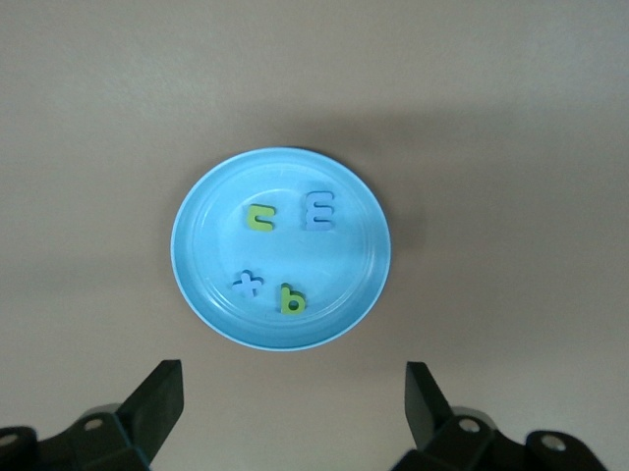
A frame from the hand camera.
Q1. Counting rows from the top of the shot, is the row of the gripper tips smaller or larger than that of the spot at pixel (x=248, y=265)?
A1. Larger.

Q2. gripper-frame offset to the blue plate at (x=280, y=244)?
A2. Left 2.6 centimetres, up 4.0 centimetres and forward 20.6 centimetres.

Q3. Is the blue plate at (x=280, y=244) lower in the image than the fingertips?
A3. No.

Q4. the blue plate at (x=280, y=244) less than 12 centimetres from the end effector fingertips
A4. No.

